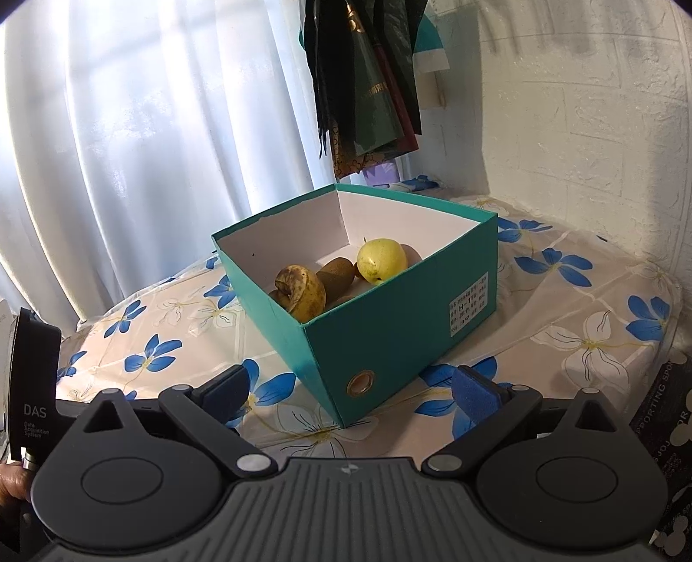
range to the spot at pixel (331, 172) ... 73.0cm.
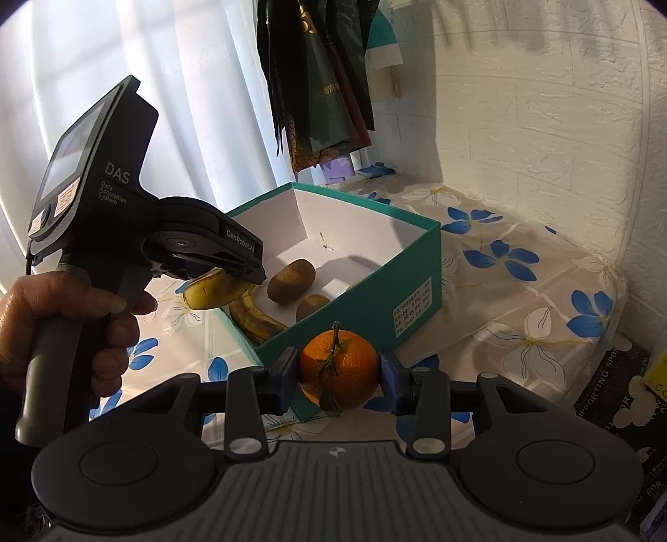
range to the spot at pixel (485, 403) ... 7.1cm.
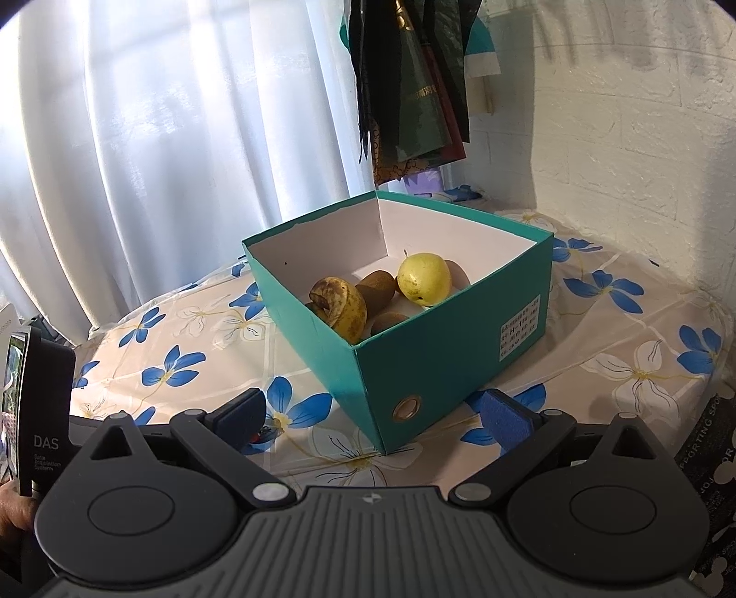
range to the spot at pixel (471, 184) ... 71.2cm.
